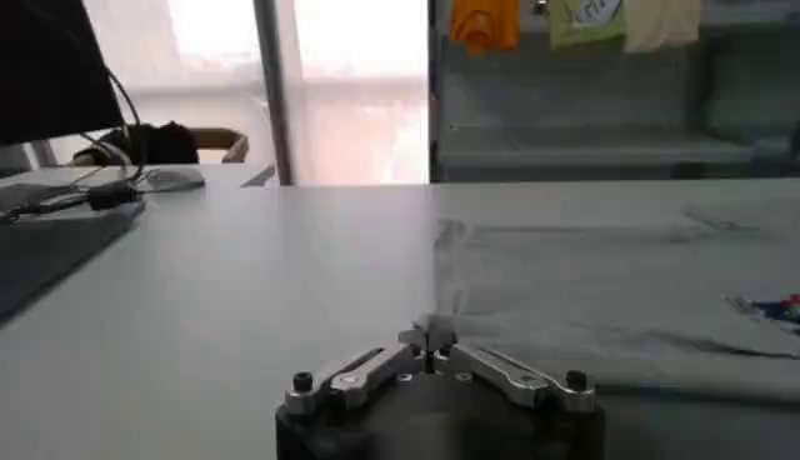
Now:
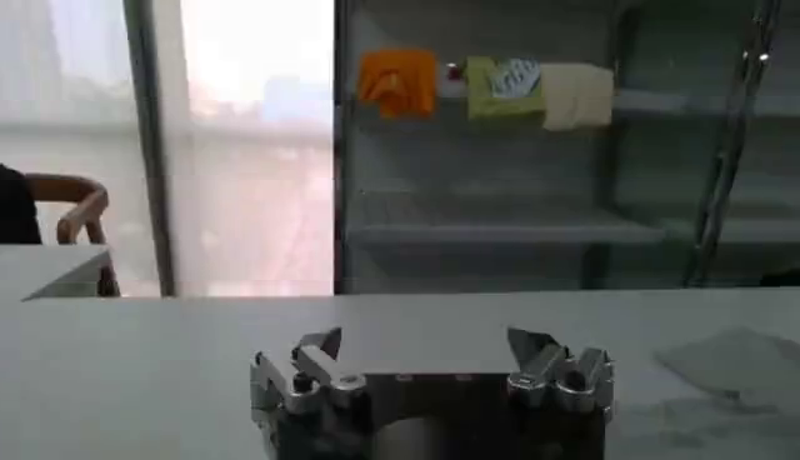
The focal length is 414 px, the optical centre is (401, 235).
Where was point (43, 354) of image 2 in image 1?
[266, 207]
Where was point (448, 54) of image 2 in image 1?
out of view
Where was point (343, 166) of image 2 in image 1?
[435, 106]
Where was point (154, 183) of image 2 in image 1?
[278, 131]
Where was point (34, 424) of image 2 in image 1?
[280, 229]
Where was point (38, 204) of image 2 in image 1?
[199, 151]
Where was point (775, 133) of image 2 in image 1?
out of view
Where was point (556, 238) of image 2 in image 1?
[636, 158]
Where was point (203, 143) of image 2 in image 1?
[315, 94]
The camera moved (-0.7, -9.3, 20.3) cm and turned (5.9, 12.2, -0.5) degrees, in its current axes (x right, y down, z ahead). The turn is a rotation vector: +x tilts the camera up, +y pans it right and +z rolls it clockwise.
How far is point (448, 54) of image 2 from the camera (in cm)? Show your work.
Match in image 1: out of view, so can't triangulate
Depth by eye ≈ 135.3 cm
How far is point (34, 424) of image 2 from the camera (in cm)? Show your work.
Match in image 1: (280, 229)
Lens distortion: small
Corrected for the turn = (280, 229) rotated by (-5.9, -12.2, 0.5) degrees = (175, 272)
Shift in y = 272 - 424 = -152 px
Pixels from centre = 272 - 235 = 37 px
Depth = (focal length * move down - pixels from centre * move ahead) / shift = (414 * (-9.3) - 37 * 20.3) / (-152) = (-3850.2 - 751.1) / (-152) = -4601.3 / (-152) = 30.3 cm
